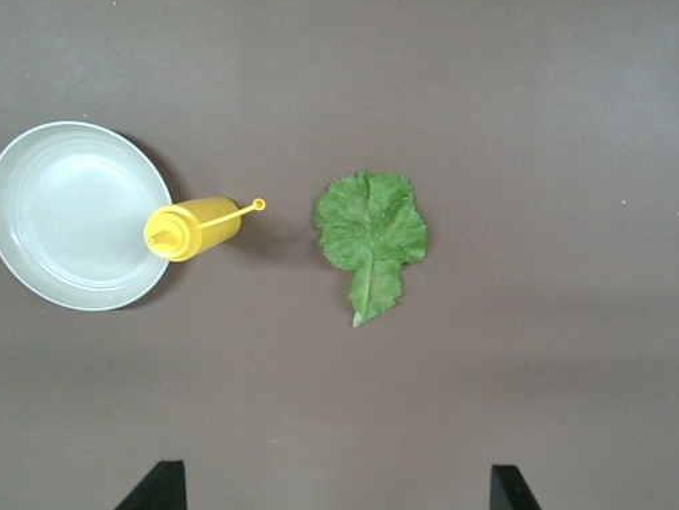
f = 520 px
Operator: Seen by the camera, which item is not farther left, the leaf @ (371,228) or the yellow squeeze bottle @ (180,230)?
(A) the yellow squeeze bottle
(B) the leaf
Robot: B
Operator: A hand sweeping in sideways from the right side of the frame would come level with which one first, the yellow squeeze bottle @ (180,230) or the leaf @ (371,228)?
(A) the leaf
(B) the yellow squeeze bottle
Robot: A
